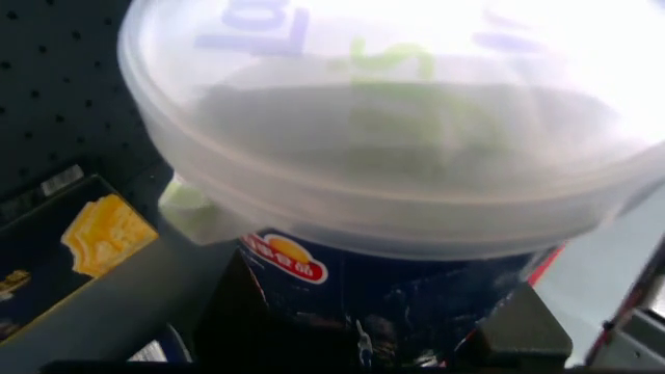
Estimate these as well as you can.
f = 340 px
dist point (x=19, y=262) to point (x=126, y=254)?
[A] 5.8 cm
[B] 8.2 cm
B

Guess how far point (x=126, y=254) is from the lens.
[A] 33.8 cm
[B] 10.1 cm
[C] 61.8 cm
[D] 18.5 cm
A

Of point (x=43, y=38) and point (x=89, y=264), which lies nearer to the camera?
[A] point (x=43, y=38)
[B] point (x=89, y=264)
A

the depth at point (x=19, y=262)?
[A] 27.0 cm
[B] 59.1 cm
[C] 282.4 cm
[D] 129.1 cm
A

Is point (x=5, y=168) less than 40 cm away from where the picture was taken?
[A] Yes
[B] No
A

What's the distance to point (x=74, y=52) from the camera position?
[A] 25.6 cm
[B] 11.7 cm
A

